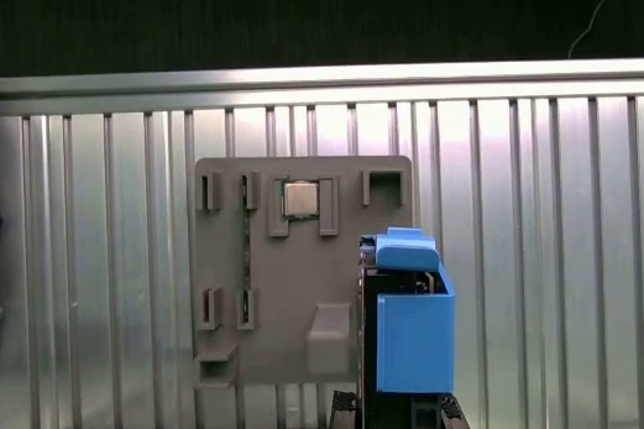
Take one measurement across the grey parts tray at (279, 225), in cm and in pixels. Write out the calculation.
Physical size ~ 21.4 cm
Edge pixels: (302, 158), (302, 382)
Apparent size = 382 - 158 = 224 px
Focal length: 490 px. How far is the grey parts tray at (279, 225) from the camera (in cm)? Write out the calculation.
Distance from the camera = focal length * physical size / apparent size = 490 * 21.4 / 224 = 46.8 cm
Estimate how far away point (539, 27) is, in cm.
130.8
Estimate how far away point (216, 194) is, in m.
0.453
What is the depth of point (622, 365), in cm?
47.9
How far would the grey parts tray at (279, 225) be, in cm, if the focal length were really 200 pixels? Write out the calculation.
Distance from the camera = focal length * physical size / apparent size = 200 * 21.4 / 224 = 19.1 cm
